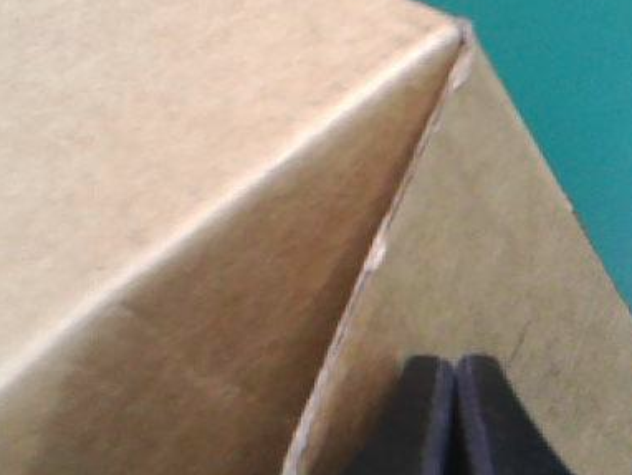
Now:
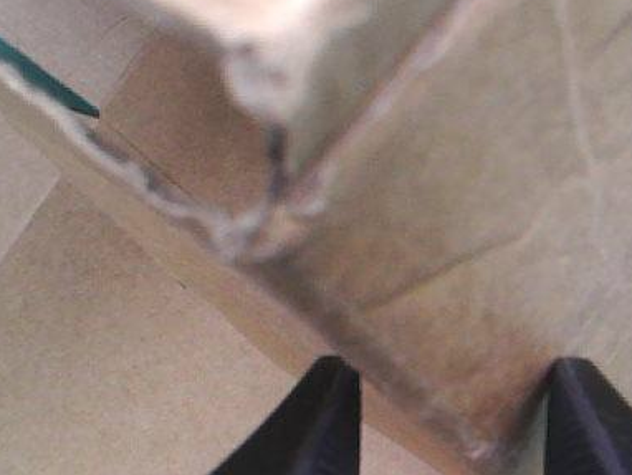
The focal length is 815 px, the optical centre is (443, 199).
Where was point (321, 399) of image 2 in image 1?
on the gripper
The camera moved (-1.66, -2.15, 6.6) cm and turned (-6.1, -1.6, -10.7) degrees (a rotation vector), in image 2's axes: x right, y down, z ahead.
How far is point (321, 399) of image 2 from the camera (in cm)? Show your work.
Same point in image 1: it moves with the camera, so can't triangulate
Estimated depth ≈ 10.1 cm
